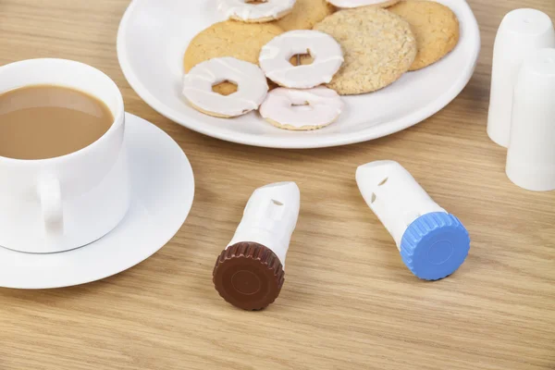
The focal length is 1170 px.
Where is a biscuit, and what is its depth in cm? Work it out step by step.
Pixel: (369, 48)
Endpoints: (364, 6), (375, 90)
Size in the image = sqrt((375 - 364)^2 + (90 - 6)^2) = 85 px
Real size ≈ 5.3 cm
Distance = focal length * real size / size in the image = 1170 * 5.3 / 85 = 73.0 cm
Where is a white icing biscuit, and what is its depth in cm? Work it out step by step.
Pixel: (221, 74)
Endpoints: (183, 86), (267, 87)
Size in the image = sqrt((267 - 183)^2 + (87 - 86)^2) = 84 px
Real size ≈ 5.1 cm
Distance = focal length * real size / size in the image = 1170 * 5.1 / 84 = 71.0 cm
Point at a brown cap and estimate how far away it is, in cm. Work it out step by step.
Pixel: (248, 276)
Endpoints: (215, 263), (280, 288)
Size in the image = sqrt((280 - 215)^2 + (288 - 263)^2) = 70 px
Real size ≈ 3.5 cm
Distance = focal length * real size / size in the image = 1170 * 3.5 / 70 = 58.5 cm
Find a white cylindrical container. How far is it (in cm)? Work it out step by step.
Pixel: (511, 61)
Endpoints: (491, 139), (531, 9)
Size in the image = sqrt((531 - 491)^2 + (139 - 9)^2) = 136 px
Real size ≈ 7.8 cm
Distance = focal length * real size / size in the image = 1170 * 7.8 / 136 = 67.1 cm
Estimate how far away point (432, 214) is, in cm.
60.0
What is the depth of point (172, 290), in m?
0.61
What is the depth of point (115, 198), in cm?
61.4
